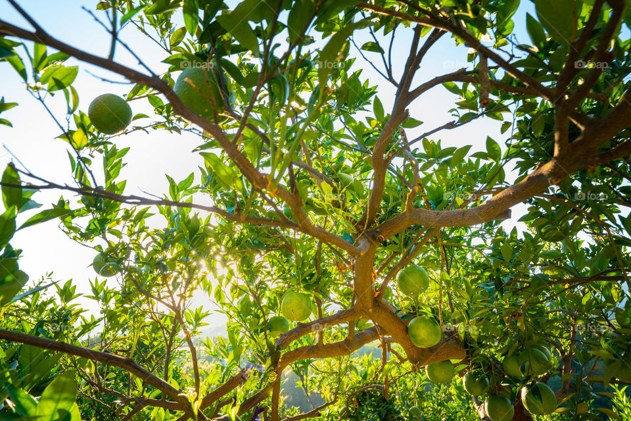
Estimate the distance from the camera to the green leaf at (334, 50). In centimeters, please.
around 37.3 centimeters
